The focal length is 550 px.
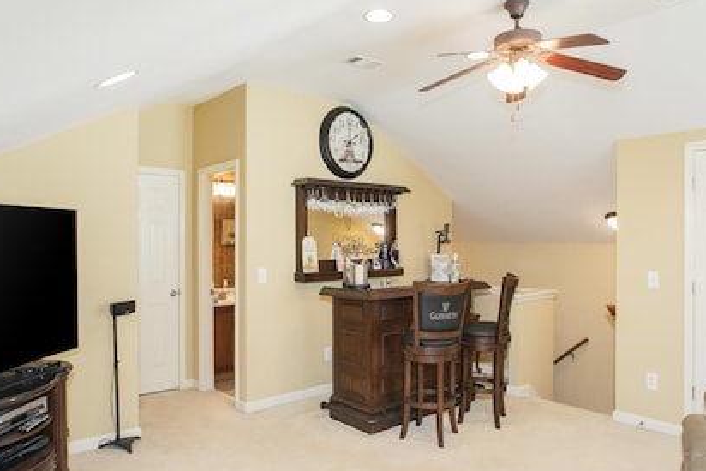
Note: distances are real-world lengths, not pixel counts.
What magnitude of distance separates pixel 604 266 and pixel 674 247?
203 centimetres

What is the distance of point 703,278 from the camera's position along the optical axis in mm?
3932

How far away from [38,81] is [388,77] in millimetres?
2974

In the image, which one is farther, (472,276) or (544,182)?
(472,276)

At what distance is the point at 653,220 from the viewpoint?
4.16 metres

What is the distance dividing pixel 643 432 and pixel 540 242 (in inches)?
111

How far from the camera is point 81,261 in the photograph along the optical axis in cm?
371

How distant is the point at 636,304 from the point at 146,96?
391 centimetres

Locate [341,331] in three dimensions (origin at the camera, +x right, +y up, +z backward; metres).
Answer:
(-0.09, -0.77, -4.41)

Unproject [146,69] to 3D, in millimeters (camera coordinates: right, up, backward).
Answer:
(-975, 783, -2649)

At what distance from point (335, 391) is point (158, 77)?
2.70m

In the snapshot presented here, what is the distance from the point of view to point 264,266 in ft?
15.5

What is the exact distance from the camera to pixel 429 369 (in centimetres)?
439

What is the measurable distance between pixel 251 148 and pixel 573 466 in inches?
133

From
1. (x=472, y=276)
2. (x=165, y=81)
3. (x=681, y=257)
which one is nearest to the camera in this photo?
(x=165, y=81)

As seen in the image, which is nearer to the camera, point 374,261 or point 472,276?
point 374,261

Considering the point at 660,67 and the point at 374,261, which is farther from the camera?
the point at 374,261

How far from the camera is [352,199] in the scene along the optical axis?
5227 millimetres

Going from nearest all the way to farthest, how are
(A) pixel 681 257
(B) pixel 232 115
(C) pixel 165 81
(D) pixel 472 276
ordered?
(C) pixel 165 81 → (A) pixel 681 257 → (B) pixel 232 115 → (D) pixel 472 276

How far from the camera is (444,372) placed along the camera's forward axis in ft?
14.0

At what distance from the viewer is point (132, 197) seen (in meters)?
3.94

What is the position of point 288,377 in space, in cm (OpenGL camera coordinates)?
(-56, -125, -483)

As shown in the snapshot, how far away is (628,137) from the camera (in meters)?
4.29
